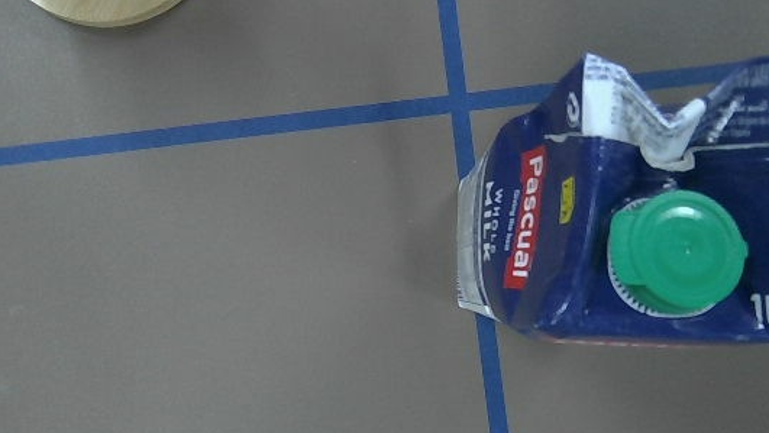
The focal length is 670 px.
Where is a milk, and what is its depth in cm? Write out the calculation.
Location: (645, 245)
Endpoints: (631, 342), (635, 80)
Size in pixels = √((635 − 631)² + (342 − 80)²) = 262 px
Real size ≈ 6.7 cm
Distance = focal length × real size / size in pixels = 670 × 6.7 / 262 = 17.1 cm
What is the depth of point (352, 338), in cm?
36.5
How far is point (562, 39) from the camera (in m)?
0.369
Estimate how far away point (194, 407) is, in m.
0.363
